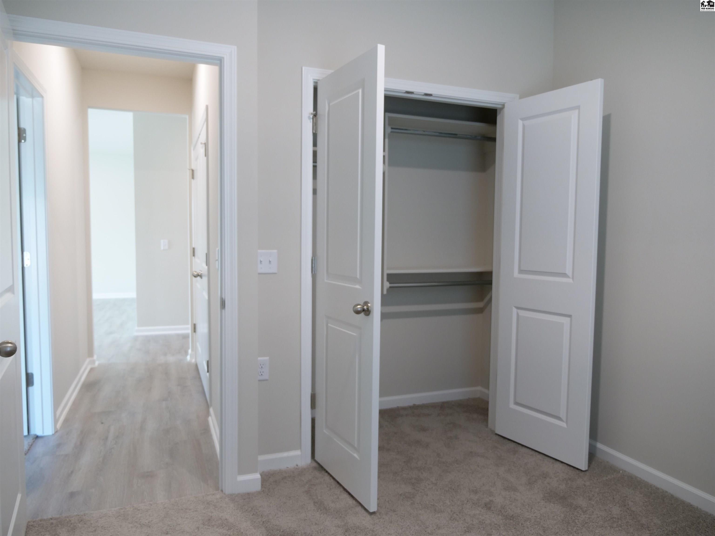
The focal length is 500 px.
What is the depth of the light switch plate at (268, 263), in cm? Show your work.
Endpoints: (267, 250), (267, 274)
Physical size ~ 12.2 cm
Size in pixels = 274 - 250 = 24 px
Distance from the camera = focal length * physical size / size in pixels = 500 * 12.2 / 24 = 254.2 cm
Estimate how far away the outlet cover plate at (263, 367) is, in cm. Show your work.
Endpoints: (263, 357), (263, 380)
Physical size ~ 12.0 cm
Size in pixels = 380 - 357 = 23 px
Distance from the camera = focal length * physical size / size in pixels = 500 * 12.0 / 23 = 260.9 cm
